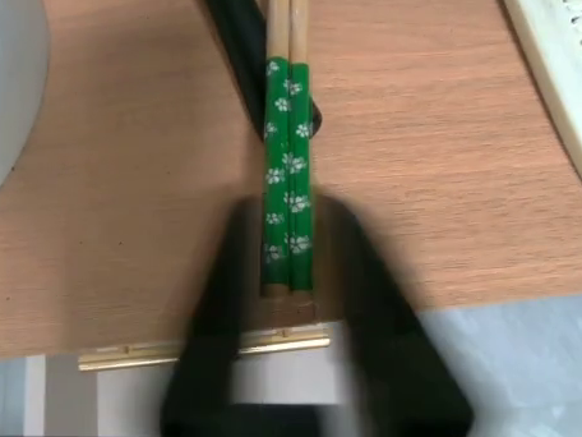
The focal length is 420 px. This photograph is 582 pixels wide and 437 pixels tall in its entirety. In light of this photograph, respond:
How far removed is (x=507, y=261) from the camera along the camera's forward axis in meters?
0.160

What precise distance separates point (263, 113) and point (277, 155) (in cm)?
3.0

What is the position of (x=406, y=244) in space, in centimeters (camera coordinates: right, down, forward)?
(4.2, 1.0, 15.8)

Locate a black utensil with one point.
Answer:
(236, 47)

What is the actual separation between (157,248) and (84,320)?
34 millimetres

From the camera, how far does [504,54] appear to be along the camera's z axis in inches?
7.34

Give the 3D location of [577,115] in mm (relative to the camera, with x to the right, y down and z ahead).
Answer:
(112, -40, 170)

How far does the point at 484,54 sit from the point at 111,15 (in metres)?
0.162

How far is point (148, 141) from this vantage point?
15.8 cm

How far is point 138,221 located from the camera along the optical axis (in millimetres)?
147

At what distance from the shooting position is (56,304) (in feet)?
0.443

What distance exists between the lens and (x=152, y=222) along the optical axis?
0.148 meters

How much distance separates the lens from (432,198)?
0.164 m

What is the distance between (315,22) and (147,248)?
0.399ft

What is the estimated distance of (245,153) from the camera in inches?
6.37
